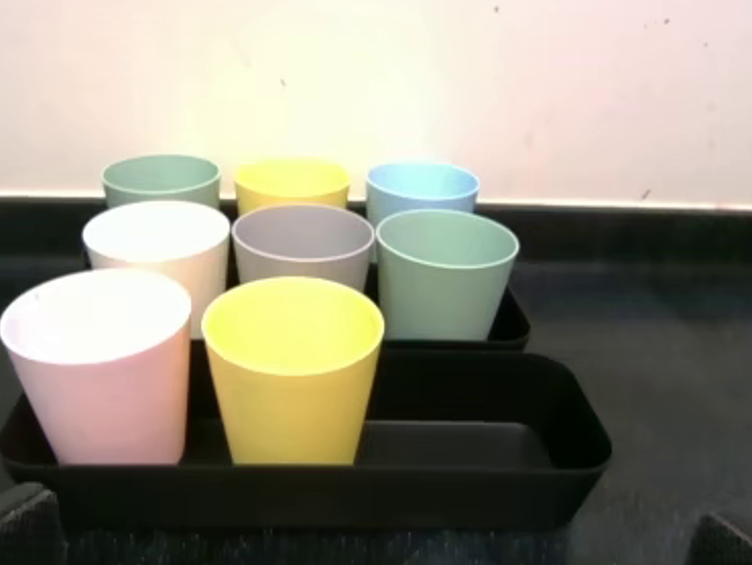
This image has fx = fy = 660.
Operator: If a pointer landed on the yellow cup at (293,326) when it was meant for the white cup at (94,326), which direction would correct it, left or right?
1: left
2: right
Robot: 1
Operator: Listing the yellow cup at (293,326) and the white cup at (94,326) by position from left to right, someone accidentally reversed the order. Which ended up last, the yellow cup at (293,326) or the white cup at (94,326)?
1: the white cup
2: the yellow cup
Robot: 1
